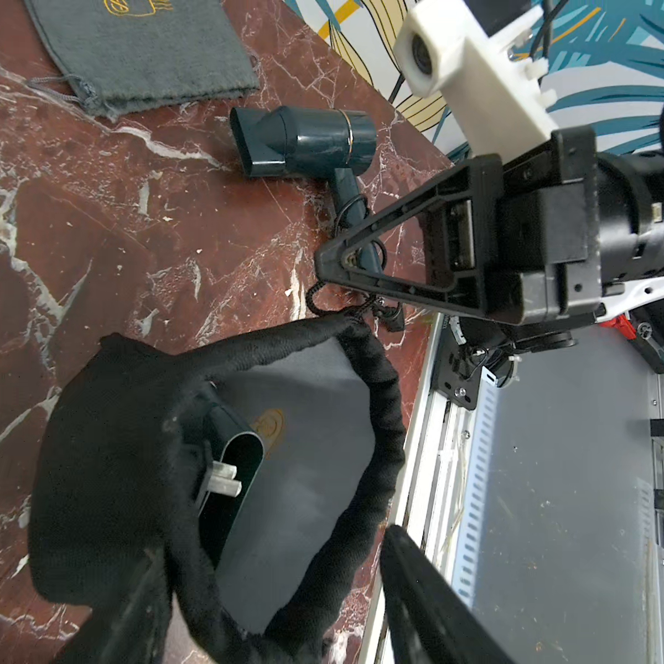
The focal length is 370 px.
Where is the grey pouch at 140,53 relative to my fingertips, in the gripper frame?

13.8 cm left, 15.2 cm up and 39.3 cm forward

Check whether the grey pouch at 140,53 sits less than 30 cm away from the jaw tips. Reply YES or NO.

NO

